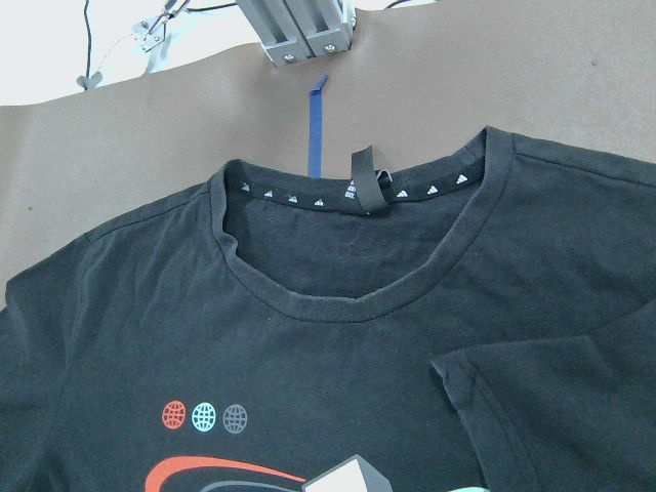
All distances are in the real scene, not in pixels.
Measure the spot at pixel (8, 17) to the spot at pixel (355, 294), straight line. 78.0 centimetres
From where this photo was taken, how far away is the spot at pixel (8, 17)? 73.6 centimetres
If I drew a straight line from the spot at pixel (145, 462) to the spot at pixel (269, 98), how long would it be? 27.5 centimetres
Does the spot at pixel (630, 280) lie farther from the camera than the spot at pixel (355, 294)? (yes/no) No
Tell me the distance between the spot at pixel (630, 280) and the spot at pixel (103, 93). 44.6 centimetres
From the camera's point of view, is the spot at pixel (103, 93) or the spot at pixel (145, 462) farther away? The spot at pixel (103, 93)
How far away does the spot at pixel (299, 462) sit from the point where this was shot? 28.0 centimetres
